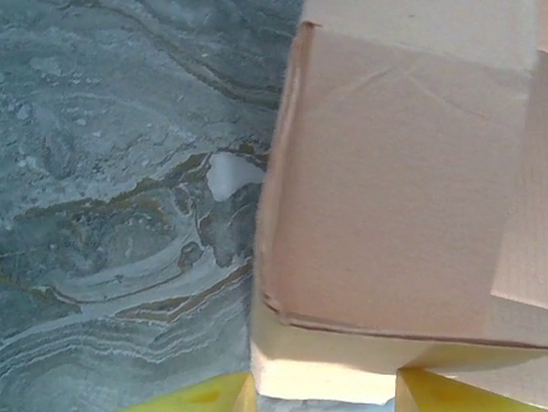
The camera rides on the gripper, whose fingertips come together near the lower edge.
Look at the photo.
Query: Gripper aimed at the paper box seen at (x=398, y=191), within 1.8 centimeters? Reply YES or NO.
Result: NO.
